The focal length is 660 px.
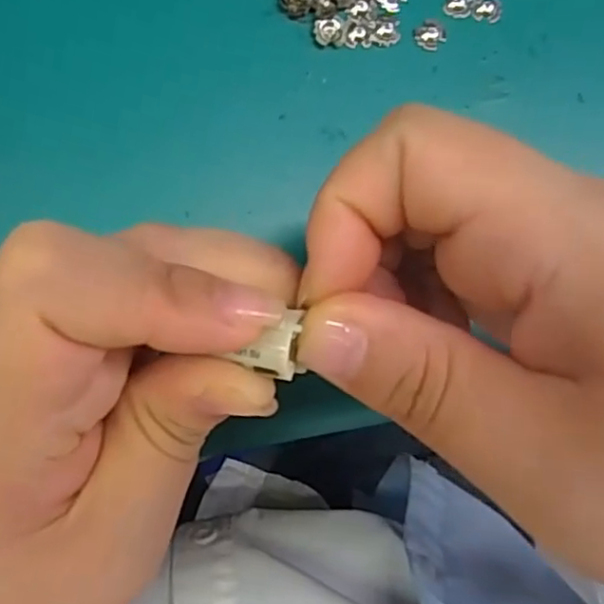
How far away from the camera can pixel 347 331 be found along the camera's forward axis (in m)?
0.12

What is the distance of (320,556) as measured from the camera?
28.4 cm

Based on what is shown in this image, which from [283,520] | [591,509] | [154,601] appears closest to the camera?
[591,509]

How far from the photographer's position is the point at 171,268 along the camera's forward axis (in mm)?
113

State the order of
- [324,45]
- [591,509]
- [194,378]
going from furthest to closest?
1. [324,45]
2. [194,378]
3. [591,509]

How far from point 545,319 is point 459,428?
24 mm

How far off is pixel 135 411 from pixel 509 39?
17.6cm

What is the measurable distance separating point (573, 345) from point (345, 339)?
0.04m

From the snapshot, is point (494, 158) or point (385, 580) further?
point (385, 580)

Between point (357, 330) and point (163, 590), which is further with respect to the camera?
point (163, 590)

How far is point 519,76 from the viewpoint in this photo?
0.22 m

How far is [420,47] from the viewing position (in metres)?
0.22

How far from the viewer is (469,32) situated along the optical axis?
0.22 meters

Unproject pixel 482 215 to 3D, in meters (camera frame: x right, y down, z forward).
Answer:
(0.031, -0.015, 0.115)

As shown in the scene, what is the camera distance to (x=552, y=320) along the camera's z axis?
4.40 inches

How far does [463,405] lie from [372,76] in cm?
13.4

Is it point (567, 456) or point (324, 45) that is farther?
point (324, 45)

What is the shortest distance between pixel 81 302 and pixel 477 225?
0.07 metres

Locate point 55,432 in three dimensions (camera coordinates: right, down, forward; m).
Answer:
(-0.043, 0.023, 0.114)

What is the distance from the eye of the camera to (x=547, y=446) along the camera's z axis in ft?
0.36

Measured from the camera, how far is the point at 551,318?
0.11 metres

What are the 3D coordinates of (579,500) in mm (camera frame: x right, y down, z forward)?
(44, 32, 107)

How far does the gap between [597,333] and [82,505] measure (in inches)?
3.89
